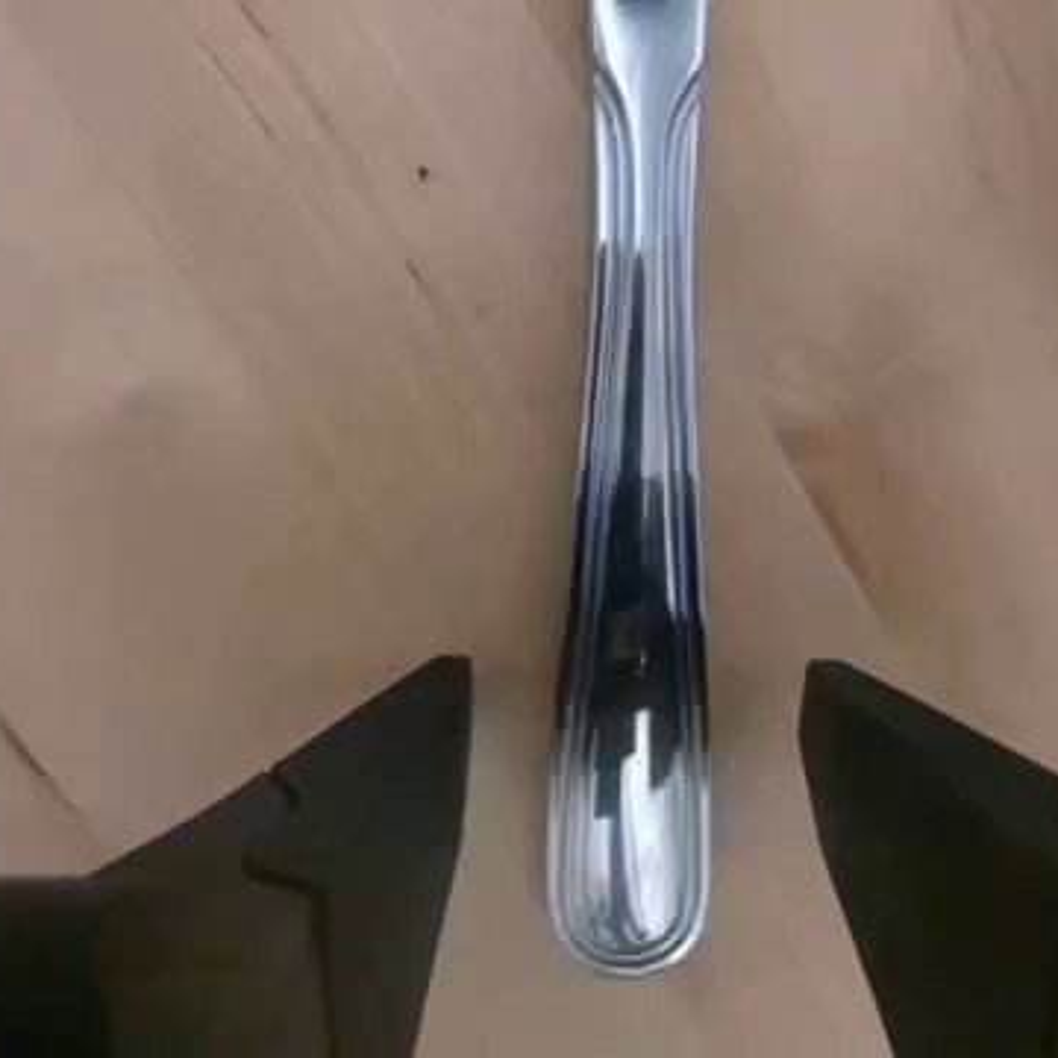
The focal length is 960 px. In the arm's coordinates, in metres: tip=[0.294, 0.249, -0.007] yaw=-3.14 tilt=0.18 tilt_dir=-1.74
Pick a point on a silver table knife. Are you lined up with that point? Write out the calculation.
Silver table knife: at (633, 695)
Where the gripper would land: (654, 696)
Gap right in the picture: about -0.002 m
Gap up in the picture: about 0.001 m
Picture right, in the arm's axes = (cos(yaw), sin(yaw)) = (cos(-3.14), sin(-3.14)) = (-1.000, -0.002)
Picture up, in the arm's axes = (-sin(yaw), cos(yaw)) = (0.002, -1.000)
Move = gap right * picture right + gap up * picture up = -0.002 * (-1.000, -0.002) + 0.001 * (0.002, -1.000) = (0.002, -0.001) m
New position = tip + move = (0.294, 0.249) + (0.002, -0.001) = (0.296, 0.248) m
Distance to move = sqrt(0.002^2 + (-0.001)^2) = 0.002 m
Lined up (within 0.02 m)? 0.002 < 0.02, so yes
